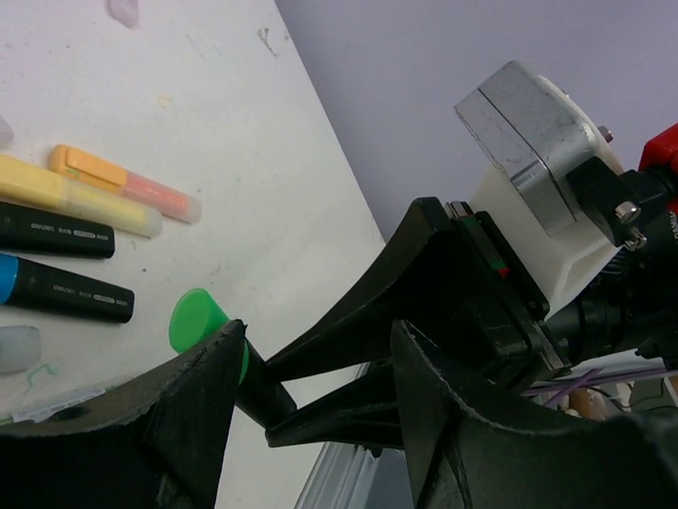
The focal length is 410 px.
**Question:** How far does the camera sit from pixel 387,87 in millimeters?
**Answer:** 686

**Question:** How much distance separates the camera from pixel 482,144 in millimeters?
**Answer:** 118

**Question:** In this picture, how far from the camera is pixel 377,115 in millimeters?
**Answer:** 708

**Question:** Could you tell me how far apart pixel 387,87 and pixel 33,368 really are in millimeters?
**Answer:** 623

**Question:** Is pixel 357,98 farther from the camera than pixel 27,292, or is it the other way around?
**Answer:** pixel 357,98

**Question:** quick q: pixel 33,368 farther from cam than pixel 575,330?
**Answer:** yep

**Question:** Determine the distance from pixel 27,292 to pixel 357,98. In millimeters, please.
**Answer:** 598

